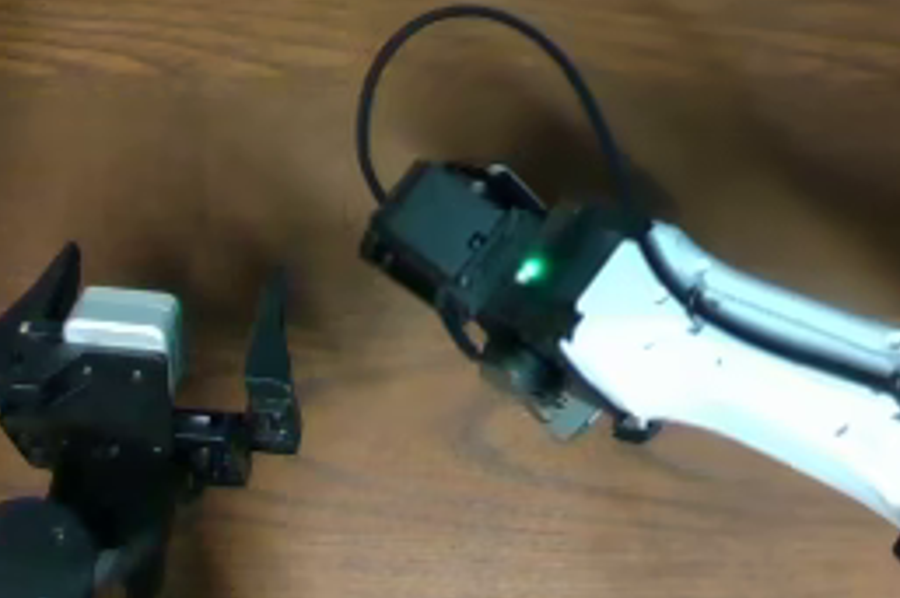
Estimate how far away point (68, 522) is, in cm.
59.8
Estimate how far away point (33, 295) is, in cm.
72.1
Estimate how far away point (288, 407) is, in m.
0.719
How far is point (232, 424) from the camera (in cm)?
69.3
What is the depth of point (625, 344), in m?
0.587
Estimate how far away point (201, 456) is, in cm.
70.9
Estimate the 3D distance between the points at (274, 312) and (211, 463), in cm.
7.3
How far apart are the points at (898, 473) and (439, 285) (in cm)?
28.0
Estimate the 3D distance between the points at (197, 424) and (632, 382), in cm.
21.1
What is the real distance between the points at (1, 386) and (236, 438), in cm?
11.5
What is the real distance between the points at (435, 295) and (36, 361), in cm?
17.5
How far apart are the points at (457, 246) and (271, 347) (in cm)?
9.9
